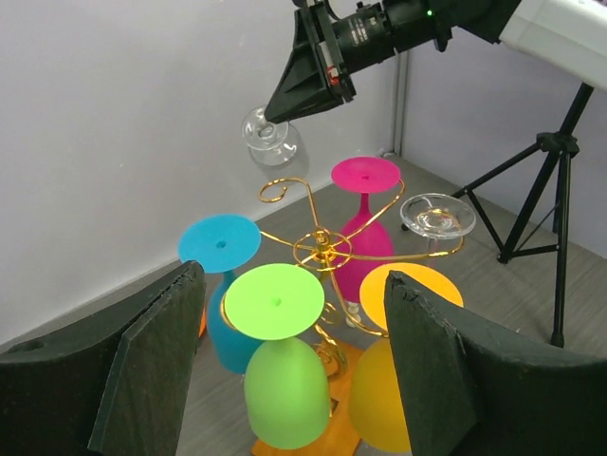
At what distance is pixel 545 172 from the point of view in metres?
0.684

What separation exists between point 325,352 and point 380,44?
1.462 feet

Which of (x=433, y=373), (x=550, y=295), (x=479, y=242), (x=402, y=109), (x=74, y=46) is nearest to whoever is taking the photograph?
(x=433, y=373)

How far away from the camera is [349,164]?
18.34 inches

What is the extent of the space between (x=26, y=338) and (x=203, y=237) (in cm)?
59.2

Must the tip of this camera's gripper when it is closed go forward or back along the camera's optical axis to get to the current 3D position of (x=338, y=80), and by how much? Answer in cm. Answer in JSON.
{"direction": "forward", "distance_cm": 26.8}

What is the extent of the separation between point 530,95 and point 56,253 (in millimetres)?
953

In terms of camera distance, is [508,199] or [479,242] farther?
[508,199]

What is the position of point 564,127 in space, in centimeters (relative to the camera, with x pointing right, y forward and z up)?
(40.8, 63.6, 15.6)

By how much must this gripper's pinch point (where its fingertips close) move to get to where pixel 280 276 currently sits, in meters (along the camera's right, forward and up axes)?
(-0.015, 0.178, -0.020)

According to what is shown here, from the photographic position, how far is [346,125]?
3.383 ft

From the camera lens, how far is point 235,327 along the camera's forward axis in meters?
0.292

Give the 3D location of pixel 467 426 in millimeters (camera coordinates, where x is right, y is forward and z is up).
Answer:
(30, 76, -37)

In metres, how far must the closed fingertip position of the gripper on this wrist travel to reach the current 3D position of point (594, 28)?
0.342

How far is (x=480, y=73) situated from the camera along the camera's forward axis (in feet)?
2.874

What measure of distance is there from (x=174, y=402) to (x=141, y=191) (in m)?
0.727

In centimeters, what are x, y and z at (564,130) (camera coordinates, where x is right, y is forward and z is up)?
(40.9, 63.8, 15.2)

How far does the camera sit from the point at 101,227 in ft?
2.503

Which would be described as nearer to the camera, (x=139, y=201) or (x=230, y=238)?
(x=230, y=238)

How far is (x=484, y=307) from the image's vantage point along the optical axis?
2.317 ft

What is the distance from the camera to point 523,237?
83.7 centimetres

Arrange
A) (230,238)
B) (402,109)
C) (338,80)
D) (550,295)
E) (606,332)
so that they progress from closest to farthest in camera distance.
1. (230,238)
2. (338,80)
3. (606,332)
4. (550,295)
5. (402,109)

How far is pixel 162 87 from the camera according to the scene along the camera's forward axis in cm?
71.3

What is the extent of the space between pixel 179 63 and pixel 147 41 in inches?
2.50

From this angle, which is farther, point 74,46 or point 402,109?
point 402,109

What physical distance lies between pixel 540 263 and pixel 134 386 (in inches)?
33.60

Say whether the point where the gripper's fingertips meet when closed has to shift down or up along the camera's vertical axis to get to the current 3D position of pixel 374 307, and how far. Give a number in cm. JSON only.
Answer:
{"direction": "down", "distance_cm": 3.8}
